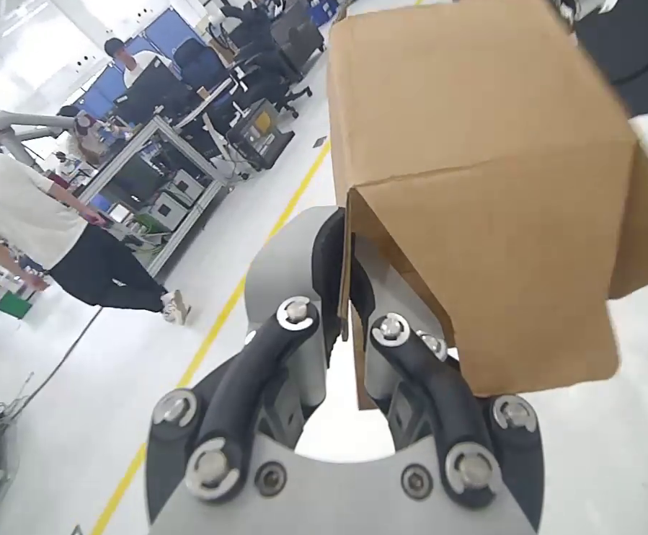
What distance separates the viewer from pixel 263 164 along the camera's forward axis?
299.1 centimetres

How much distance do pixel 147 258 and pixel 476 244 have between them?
3.19m

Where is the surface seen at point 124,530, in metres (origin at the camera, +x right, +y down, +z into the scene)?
(-0.935, 1.229, 1.661)

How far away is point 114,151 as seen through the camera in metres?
3.07

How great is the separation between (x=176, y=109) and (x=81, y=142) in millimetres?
1082

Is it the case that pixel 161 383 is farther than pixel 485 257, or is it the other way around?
pixel 161 383

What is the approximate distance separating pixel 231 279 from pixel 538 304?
7.643ft

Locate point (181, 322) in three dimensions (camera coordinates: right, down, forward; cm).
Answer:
(-96.4, 37.1, 240.3)

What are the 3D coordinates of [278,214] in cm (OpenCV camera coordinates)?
(-31.8, -37.3, 242.6)

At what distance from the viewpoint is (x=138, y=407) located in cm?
217.1

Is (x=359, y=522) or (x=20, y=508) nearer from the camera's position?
(x=359, y=522)

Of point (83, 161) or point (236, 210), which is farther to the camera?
point (83, 161)

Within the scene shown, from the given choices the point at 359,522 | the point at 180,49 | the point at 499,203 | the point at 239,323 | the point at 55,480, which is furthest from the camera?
the point at 180,49

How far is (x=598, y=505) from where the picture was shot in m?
0.30

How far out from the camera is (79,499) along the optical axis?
2.01 metres

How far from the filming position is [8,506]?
99.28 inches

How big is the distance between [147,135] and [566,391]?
10.460ft

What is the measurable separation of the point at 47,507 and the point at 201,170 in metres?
2.69

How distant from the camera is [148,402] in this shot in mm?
2118

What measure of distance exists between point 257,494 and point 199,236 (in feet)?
10.65

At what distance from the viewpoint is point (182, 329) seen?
2.36 metres

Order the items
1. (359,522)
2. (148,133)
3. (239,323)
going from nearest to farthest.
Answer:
(359,522) < (239,323) < (148,133)

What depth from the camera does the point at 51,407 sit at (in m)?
3.00
